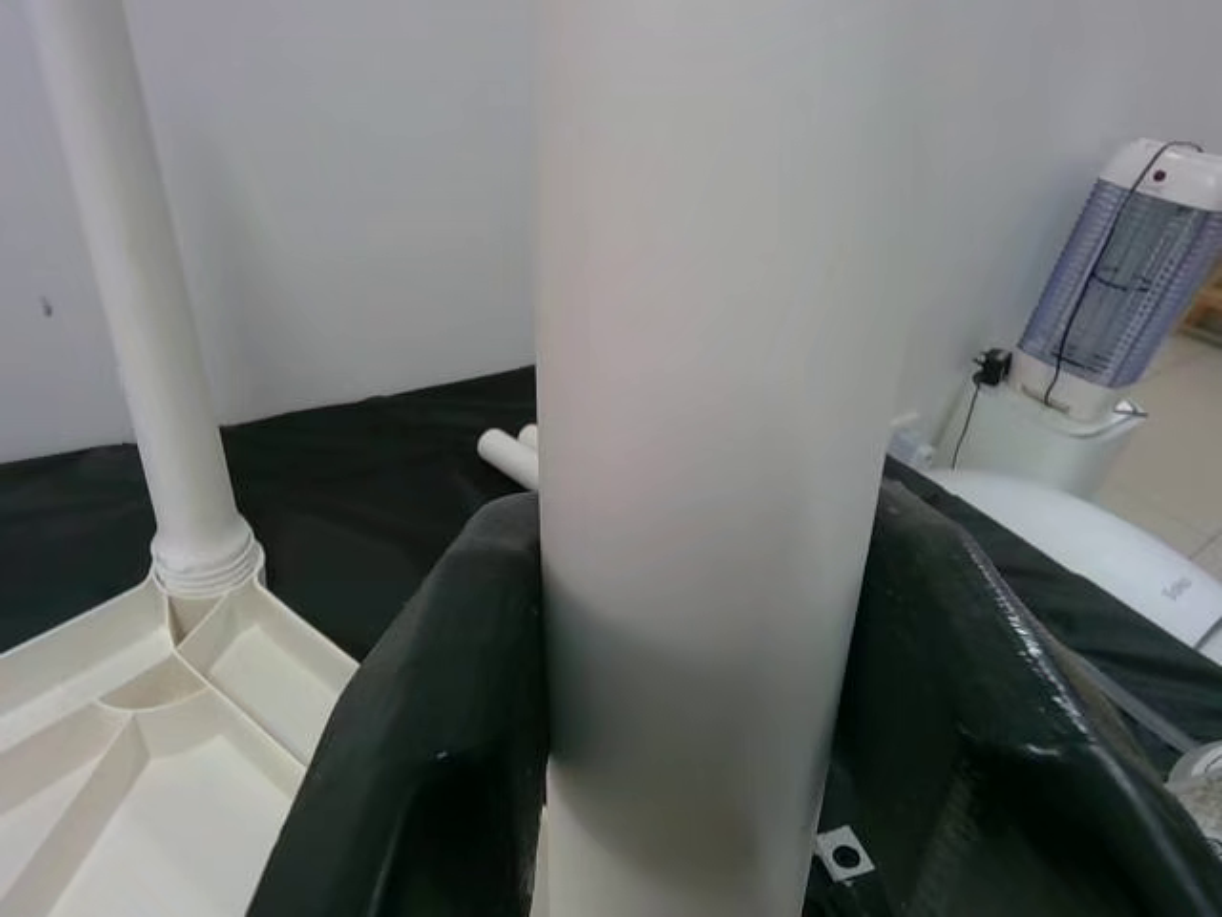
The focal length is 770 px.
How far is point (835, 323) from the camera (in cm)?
6.1
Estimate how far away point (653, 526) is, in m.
0.064
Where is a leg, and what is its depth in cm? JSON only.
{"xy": [697, 442], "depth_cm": 6.2}
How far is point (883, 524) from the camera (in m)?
0.074
